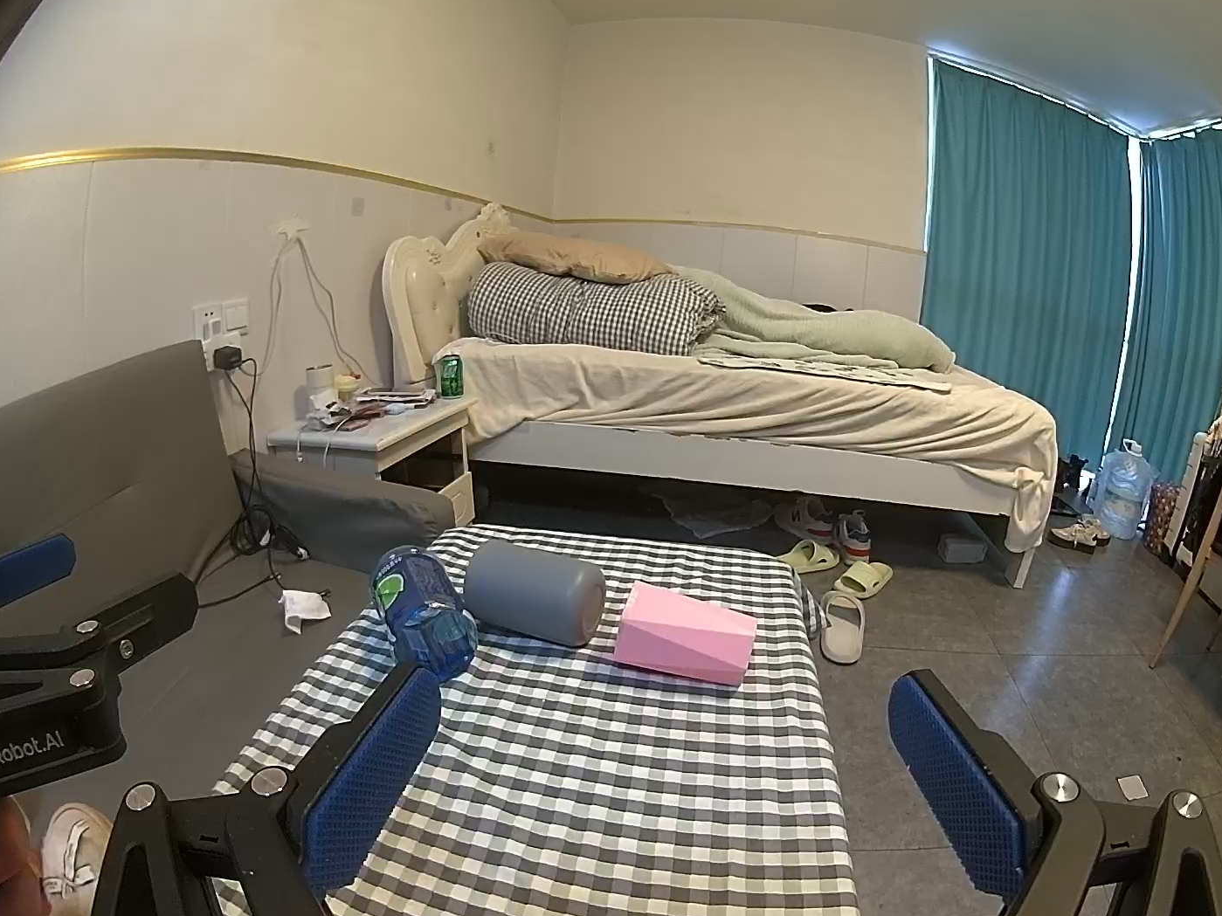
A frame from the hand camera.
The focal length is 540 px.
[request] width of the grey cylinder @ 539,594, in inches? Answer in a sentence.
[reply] Side to side, the width of the grey cylinder @ 539,594 is about 2.7 in.
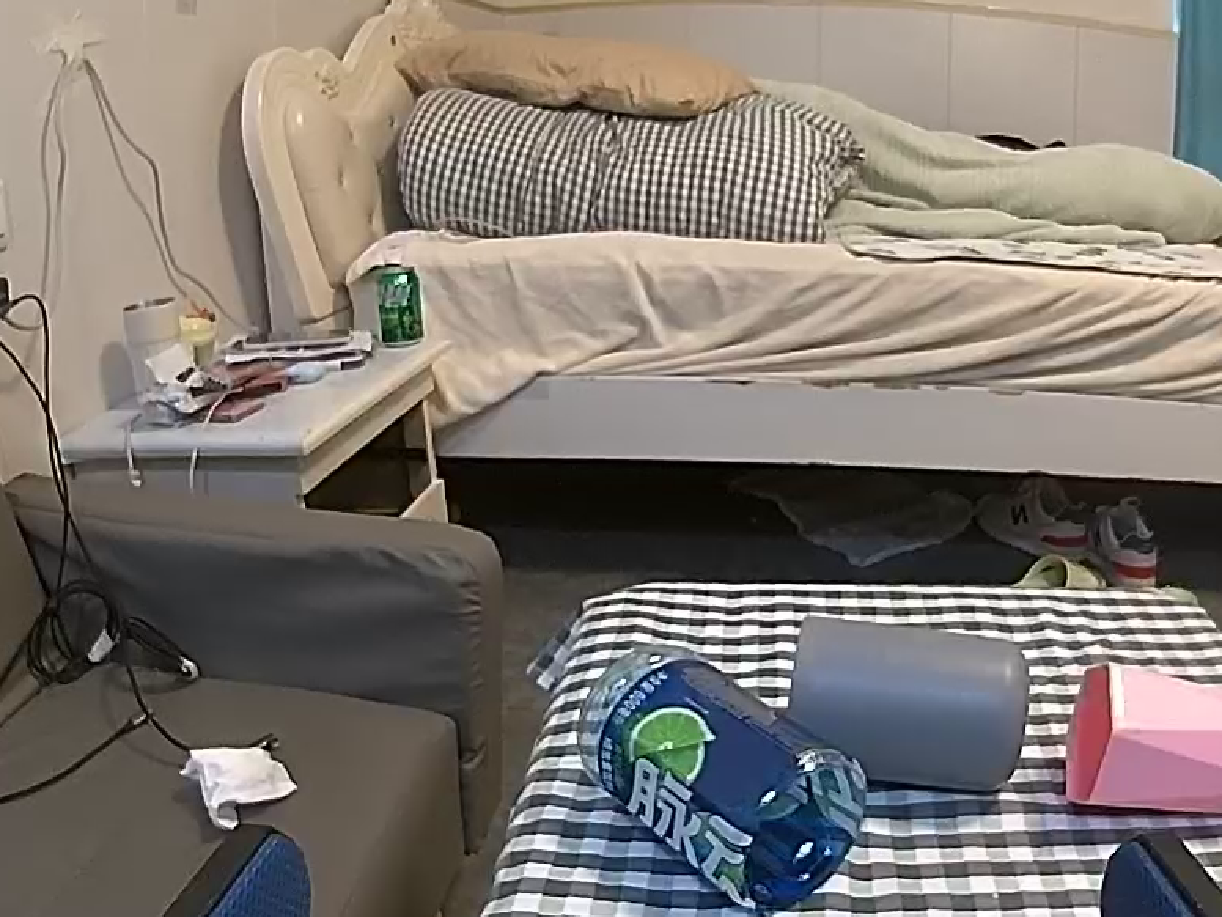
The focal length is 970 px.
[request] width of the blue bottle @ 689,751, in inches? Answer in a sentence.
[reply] Side to side, the width of the blue bottle @ 689,751 is about 2.6 in.
